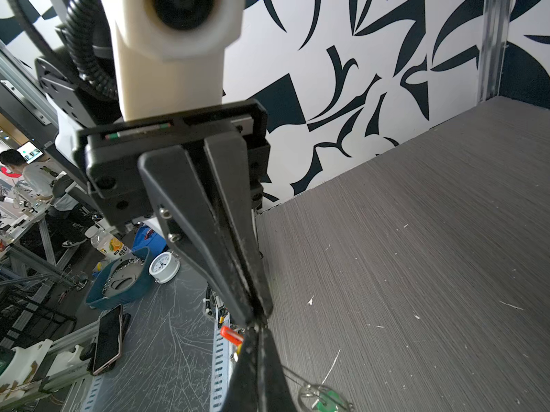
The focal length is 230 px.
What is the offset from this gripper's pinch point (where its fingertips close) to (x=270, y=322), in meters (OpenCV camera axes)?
(-0.003, 0.175, 0.381)

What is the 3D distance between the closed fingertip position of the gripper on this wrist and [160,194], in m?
0.070

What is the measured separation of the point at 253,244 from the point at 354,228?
0.489 metres

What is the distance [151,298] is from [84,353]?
0.225 meters

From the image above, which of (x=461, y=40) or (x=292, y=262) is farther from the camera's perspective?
(x=461, y=40)

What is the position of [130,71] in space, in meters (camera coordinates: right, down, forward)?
(-0.056, -0.049, 0.085)

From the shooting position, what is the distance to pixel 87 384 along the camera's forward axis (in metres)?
0.552

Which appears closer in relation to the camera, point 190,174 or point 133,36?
point 133,36

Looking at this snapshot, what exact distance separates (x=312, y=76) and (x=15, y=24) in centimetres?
66.3

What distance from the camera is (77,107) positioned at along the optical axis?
0.171m

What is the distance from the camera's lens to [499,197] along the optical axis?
1.521ft

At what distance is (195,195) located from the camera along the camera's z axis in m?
0.096

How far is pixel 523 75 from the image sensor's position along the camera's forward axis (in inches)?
23.84

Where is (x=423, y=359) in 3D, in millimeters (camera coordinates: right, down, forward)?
(211, 206, 346)

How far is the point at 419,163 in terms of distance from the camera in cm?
59.9

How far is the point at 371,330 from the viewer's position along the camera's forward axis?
396 mm

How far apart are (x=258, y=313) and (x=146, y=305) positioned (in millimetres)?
730

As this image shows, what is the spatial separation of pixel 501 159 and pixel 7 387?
134.6 centimetres

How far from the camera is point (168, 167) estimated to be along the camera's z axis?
9.7cm

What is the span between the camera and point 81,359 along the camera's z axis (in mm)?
603

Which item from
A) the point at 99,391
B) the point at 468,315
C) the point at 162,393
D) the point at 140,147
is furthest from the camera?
the point at 99,391

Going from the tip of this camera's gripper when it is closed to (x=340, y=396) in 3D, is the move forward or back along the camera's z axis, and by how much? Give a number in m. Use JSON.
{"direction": "forward", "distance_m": 0.258}

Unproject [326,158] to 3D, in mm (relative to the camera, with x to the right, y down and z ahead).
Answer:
(158, -142, 745)

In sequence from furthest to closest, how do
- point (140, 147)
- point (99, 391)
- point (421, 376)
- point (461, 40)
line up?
point (461, 40) > point (99, 391) > point (421, 376) > point (140, 147)

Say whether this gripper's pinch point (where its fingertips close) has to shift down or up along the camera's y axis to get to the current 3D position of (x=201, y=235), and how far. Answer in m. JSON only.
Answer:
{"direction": "up", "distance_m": 0.040}

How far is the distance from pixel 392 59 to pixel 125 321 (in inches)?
39.14

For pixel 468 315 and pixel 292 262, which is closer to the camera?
pixel 468 315
